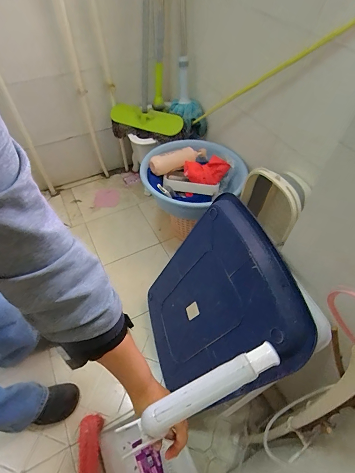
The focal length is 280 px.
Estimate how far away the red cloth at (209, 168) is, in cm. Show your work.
Edge pixels: (185, 175), (230, 165)
Physical size ≈ 22.6 cm
Apparent size = √((230 - 185)² + (175 - 165)²) = 46 px
Distance = focal length × physical size / apparent size = 280 × 22.6 / 46 = 137.6 cm
